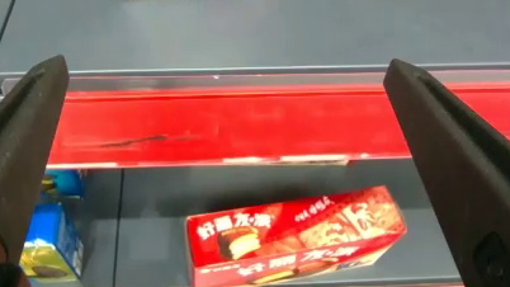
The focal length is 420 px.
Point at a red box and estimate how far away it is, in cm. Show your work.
Position in the image: (296, 236)
Edges: (192, 256), (404, 222)
Size in pixels = √((404 − 192)² + (256 − 222)²) = 215 px
True size ≈ 24.5 cm
Distance from the camera = focal length × true size / size in pixels = 420 × 24.5 / 215 = 47.9 cm
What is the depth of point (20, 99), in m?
0.10
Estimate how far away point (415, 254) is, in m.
0.56
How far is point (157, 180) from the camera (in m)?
0.61
